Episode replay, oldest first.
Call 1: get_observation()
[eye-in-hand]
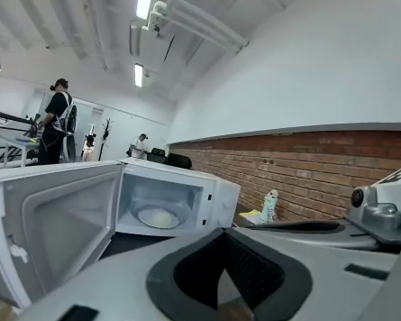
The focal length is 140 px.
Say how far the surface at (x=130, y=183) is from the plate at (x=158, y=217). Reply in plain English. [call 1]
Going straight from the surface at (x=130, y=183) to the plate at (x=158, y=217) covers 27 cm.

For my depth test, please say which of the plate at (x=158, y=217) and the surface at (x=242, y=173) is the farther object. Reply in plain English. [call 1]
Ranking the plate at (x=158, y=217) and the surface at (x=242, y=173) by depth, the farther comes out as the surface at (x=242, y=173).

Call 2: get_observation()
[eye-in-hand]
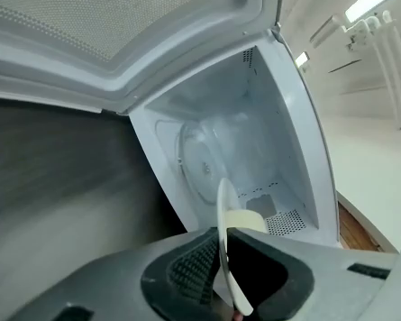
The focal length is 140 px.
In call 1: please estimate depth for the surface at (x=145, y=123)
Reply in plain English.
Measured from the camera, the surface at (x=145, y=123) is 460 cm away.

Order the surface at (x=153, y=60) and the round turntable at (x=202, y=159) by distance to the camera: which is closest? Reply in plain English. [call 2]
Comparing how far the surface at (x=153, y=60) and the round turntable at (x=202, y=159) are from the camera, the nearer is the surface at (x=153, y=60).

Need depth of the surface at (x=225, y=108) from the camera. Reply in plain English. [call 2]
The surface at (x=225, y=108) is at a depth of 40 cm.

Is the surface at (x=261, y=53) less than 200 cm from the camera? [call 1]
yes

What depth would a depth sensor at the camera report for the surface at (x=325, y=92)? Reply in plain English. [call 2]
The depth of the surface at (x=325, y=92) is 219 cm.

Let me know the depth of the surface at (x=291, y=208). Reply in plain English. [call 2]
The surface at (x=291, y=208) is at a depth of 23 cm.

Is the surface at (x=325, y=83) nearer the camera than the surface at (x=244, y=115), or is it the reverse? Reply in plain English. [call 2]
Of the surface at (x=325, y=83) and the surface at (x=244, y=115), the shallower in depth is the surface at (x=244, y=115).

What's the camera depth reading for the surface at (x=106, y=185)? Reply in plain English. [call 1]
From where the picture was taken, the surface at (x=106, y=185) is about 33 cm away.

